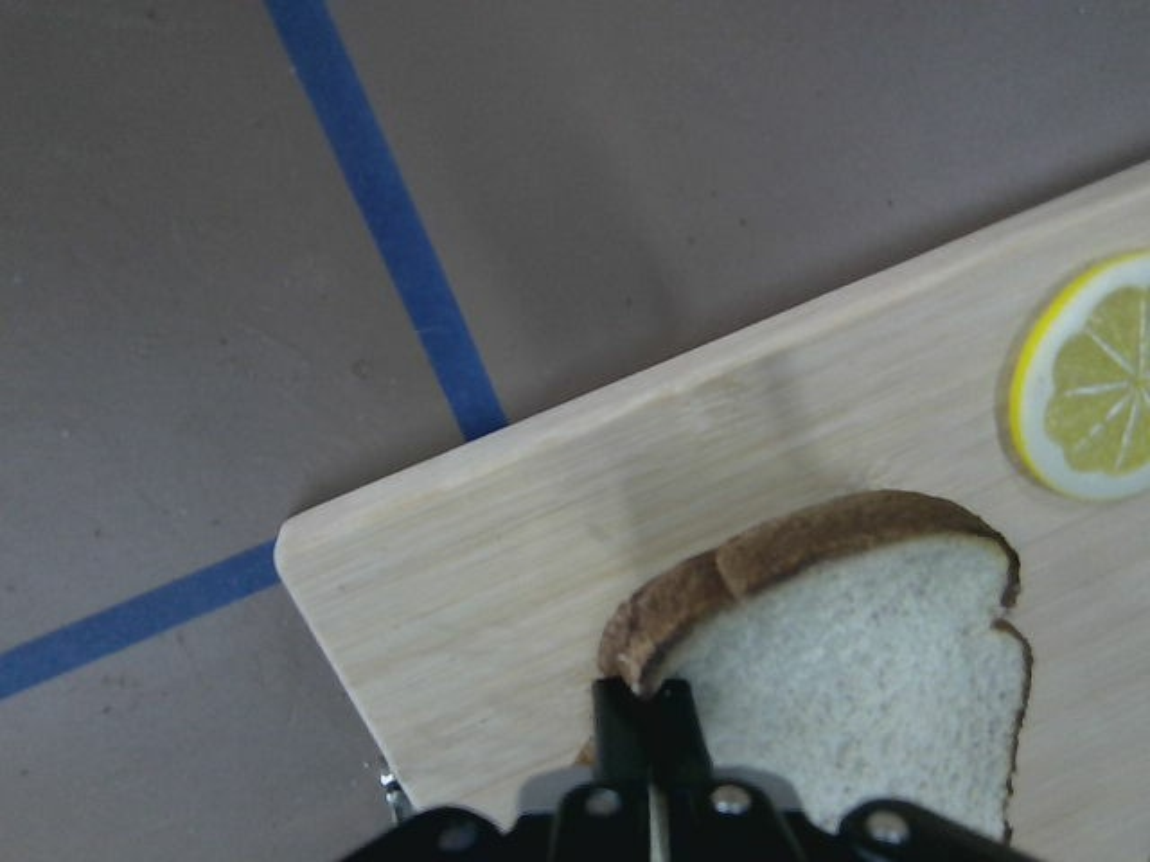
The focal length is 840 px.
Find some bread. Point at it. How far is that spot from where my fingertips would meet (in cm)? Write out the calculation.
Where the fingertips would meet: pixel (640, 731), depth ≈ 16.0 cm
Bread: pixel (849, 654), depth ≈ 15.7 cm
Forward = object depth − fingertip depth = 15.7 − 16.0 = -0.3 cm
Right of the fingertips ≈ 3.9 cm
Down from the fingertips ≈ -1.6 cm
Total distance = √(forward² + right² + down²) = √((-0.3)² + 3.9² + (-1.6)²) = 4.2 cm
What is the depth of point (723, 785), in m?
0.115
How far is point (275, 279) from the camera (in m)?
0.163
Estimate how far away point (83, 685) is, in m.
0.182
